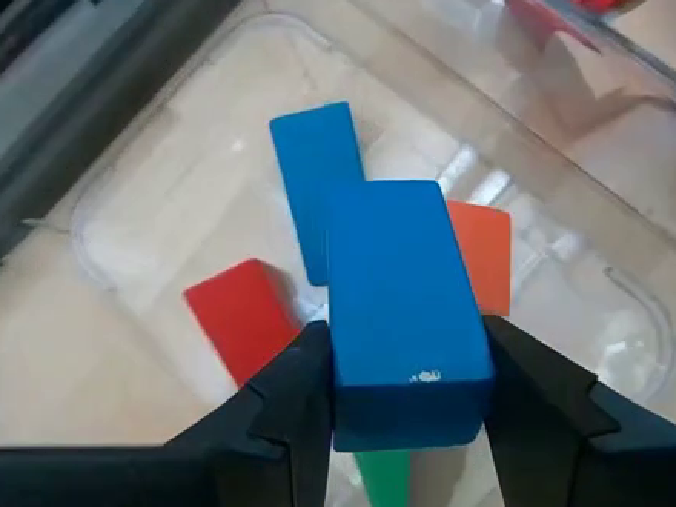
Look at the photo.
> whats closer to the camera point column 6, row 111 or the blue rectangular block seen at column 406, row 298
The blue rectangular block seen at column 406, row 298.
> whats closer to the camera point column 556, row 394 or point column 74, row 389
Point column 556, row 394.
> whats closer to the camera point column 33, row 231 or point column 398, row 191
Point column 398, row 191.
